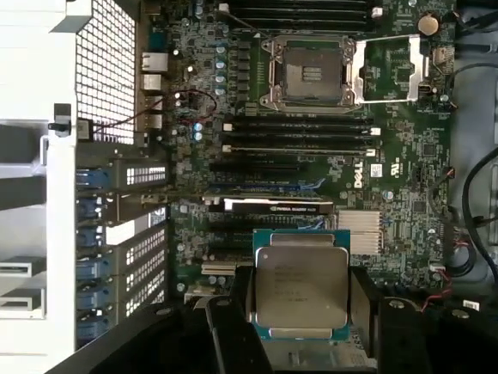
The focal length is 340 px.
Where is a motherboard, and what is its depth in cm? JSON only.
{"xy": [307, 114], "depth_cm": 34.3}
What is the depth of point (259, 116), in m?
0.34
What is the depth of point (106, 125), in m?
0.24
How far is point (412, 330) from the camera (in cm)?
9.7
